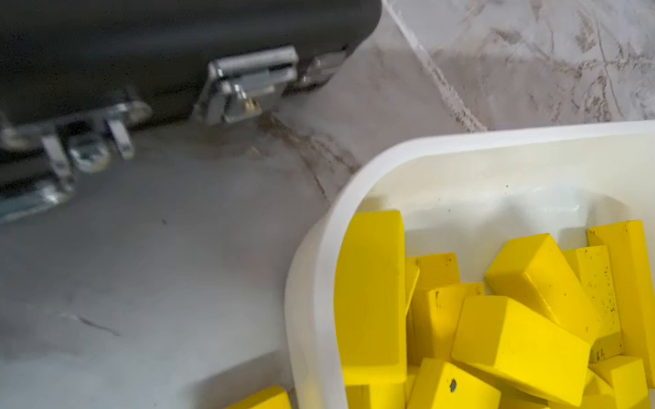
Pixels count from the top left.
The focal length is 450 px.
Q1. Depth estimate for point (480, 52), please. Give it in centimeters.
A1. approx. 25.2 centimeters

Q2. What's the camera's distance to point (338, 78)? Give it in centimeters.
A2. approx. 21.1 centimeters

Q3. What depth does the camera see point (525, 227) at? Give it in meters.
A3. approx. 0.241 meters

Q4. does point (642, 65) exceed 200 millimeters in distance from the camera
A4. yes

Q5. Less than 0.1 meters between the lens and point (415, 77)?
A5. no

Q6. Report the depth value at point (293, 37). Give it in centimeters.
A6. approx. 13.9 centimeters

